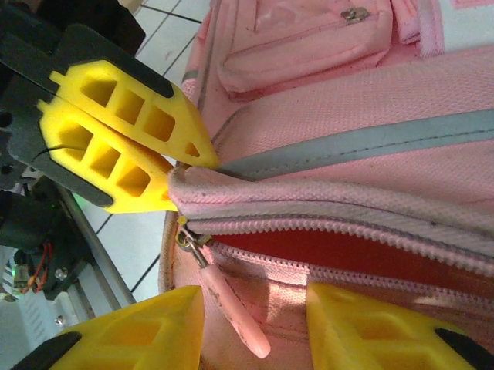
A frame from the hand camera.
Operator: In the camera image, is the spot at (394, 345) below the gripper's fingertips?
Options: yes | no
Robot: yes
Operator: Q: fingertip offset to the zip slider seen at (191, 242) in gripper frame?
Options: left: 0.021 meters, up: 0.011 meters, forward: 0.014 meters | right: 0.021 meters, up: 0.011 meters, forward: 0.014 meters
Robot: left: 0.021 meters, up: 0.011 meters, forward: 0.014 meters
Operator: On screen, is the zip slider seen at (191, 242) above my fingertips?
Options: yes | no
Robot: yes
